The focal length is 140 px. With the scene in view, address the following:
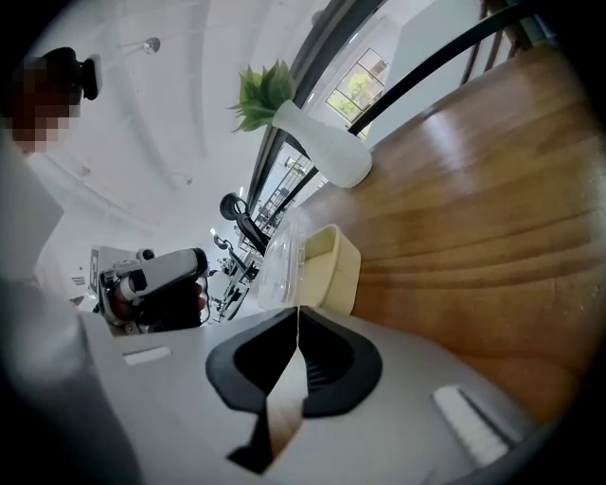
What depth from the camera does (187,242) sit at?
3.848 metres

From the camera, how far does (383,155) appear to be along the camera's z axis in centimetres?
22.5

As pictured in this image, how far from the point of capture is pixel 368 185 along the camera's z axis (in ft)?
0.752

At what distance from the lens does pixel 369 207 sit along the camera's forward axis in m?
0.195

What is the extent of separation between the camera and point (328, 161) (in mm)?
246

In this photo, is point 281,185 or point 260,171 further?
point 281,185

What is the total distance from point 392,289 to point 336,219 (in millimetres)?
182

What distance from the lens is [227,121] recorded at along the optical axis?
3513 millimetres

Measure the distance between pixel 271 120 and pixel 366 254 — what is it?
273 millimetres

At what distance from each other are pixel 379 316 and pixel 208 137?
17.295ft

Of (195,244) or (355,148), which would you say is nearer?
(355,148)

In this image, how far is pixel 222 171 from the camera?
4021 millimetres

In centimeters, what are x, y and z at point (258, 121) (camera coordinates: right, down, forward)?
(-7.9, -21.2, 21.5)

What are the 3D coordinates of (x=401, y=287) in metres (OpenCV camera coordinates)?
(0.082, 0.041, 0.100)

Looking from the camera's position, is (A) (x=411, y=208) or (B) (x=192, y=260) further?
(A) (x=411, y=208)

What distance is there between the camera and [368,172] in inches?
9.64

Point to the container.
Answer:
[317,266]

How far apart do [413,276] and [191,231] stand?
5148mm
